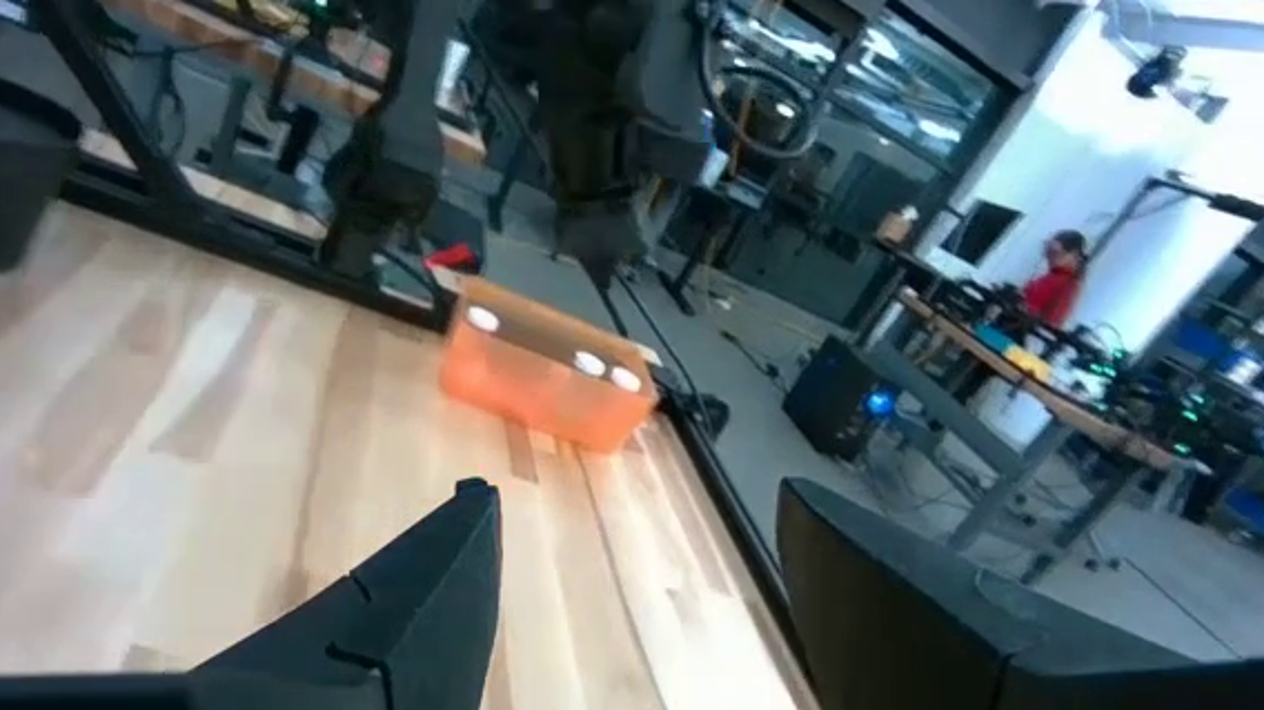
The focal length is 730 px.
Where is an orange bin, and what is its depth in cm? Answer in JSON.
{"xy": [539, 368], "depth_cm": 59.4}
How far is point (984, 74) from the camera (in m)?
4.870
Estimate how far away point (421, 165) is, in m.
0.615
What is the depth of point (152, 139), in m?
0.578
